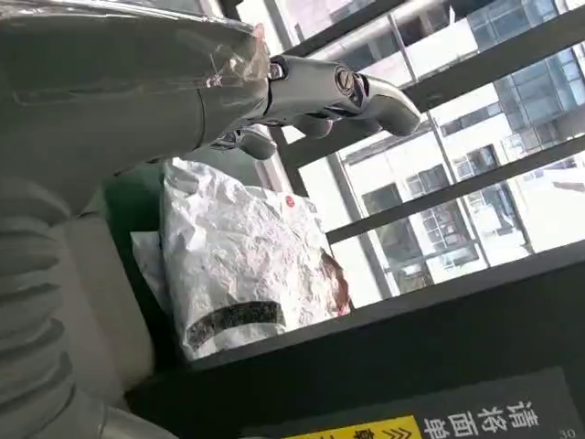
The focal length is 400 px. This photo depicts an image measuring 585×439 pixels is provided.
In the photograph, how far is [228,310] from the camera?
36.2cm

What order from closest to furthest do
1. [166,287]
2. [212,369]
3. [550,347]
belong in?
[550,347]
[212,369]
[166,287]

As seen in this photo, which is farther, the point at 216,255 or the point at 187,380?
the point at 216,255

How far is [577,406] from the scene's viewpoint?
18.7 cm

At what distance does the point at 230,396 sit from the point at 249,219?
213mm

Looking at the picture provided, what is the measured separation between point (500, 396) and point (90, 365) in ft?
0.863

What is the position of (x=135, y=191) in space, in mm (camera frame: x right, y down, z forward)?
(-155, -28, 402)

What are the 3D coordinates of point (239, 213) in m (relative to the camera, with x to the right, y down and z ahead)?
(-0.056, -0.006, 0.433)

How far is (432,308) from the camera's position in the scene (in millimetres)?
208

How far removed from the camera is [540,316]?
189 millimetres

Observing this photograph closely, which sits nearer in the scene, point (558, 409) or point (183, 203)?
point (558, 409)

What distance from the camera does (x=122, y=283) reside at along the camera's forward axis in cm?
33.7

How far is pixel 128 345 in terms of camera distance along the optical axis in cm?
31.7

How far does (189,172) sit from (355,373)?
10.81 inches

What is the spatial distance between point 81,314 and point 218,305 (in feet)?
0.353

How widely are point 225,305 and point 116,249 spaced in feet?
0.344

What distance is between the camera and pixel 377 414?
22.4 centimetres

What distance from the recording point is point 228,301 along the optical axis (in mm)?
366

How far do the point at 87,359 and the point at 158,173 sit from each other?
0.722 ft

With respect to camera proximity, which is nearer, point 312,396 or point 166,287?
point 312,396

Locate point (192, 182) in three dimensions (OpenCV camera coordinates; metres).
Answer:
(-0.101, -0.038, 0.410)

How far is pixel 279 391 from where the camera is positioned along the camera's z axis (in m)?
0.246

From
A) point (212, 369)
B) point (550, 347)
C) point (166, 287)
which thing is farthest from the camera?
point (166, 287)
